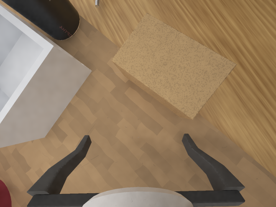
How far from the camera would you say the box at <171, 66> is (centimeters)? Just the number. 8.3
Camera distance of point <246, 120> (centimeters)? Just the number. 11.1
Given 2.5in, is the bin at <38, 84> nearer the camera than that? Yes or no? no
